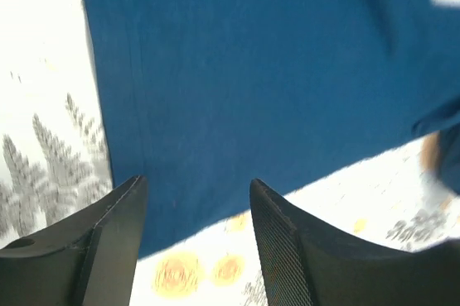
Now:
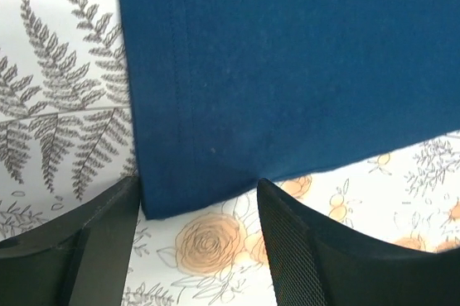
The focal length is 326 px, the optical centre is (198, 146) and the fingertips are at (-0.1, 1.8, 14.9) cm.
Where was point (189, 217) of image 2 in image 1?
[160, 256]
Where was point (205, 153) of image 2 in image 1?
[168, 206]
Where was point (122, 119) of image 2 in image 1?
[105, 188]
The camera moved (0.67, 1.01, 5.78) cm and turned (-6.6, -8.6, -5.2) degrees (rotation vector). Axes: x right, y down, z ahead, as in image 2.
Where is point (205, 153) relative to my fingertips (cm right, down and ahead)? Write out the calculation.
In image 1: (168, 206)
Lens distortion: small
Without the rotation = (168, 206) rotated by (6.6, 8.6, 5.2) degrees = (214, 167)
Parallax in y = 167 − 153 = 14 px
Pixels from centre = 167 − 146 = 21 px
Depth = (focal length × move down − pixels from centre × move ahead) / parallax = (326 × 1.01 − 21 × 5.78) / 14 = (329.26 − 121.38) / 14 = 207.88 / 14 = 14.8 cm
Right of the camera = (x − centre x) × depth / focal length = (205 − 198) × 14.8 / 326 = 0.3 cm
Down from the camera = (y − centre y) × depth / focal length = (153 − 146) × 14.8 / 326 = 0.3 cm
Offset = (right, down, depth) − fingertips = (0.3, 0.3, 14.8) − (-0.1, 1.8, 14.9) = (0.4, -1.5, -0.1) cm
Would closing now pinch that exact spot? maybe
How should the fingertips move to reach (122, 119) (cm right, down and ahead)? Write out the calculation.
In image 1: (105, 188)
Lens distortion: small
Without the rotation = (105, 188) rotated by (6.6, 8.6, 5.2) degrees = (155, 143)
Parallax in x = 155 − 122 = 33 px
Pixels from centre = 155 − 198 = -43 px
Depth = (focal length × move right − pixels from centre × move ahead) / parallax = (326 × 0.67 − (-43) × 5.78) / 33 = (218.42 − (-248.54)) / 33 = 466.96 / 33 = 14.2 cm
Right of the camera = (x − centre x) × depth / focal length = (122 − 198) × 14.2 / 326 = -3.3 cm
Down from the camera = (y − centre y) × depth / focal length = (119 − 146) × 14.2 / 326 = -1.2 cm
Offset = (right, down, depth) − fingertips = (-3.3, -1.2, 14.2) − (-0.1, 1.8, 14.9) = (-3.2, -3.0, -0.7) cm
Would closing now pinch that exact spot? no
